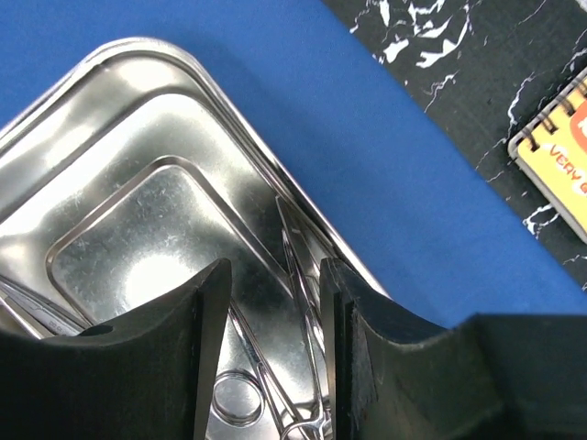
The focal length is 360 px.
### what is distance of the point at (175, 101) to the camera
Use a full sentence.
The distance from the camera to the point at (175, 101) is 6.9 in.

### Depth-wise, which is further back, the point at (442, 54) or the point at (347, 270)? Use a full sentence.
In this photo, of the point at (442, 54) and the point at (347, 270), the more distant one is the point at (442, 54).

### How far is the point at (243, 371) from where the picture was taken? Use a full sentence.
The distance from the camera to the point at (243, 371) is 7.5 in.

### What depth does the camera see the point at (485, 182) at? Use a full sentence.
The range from the camera to the point at (485, 182) is 7.4 in.

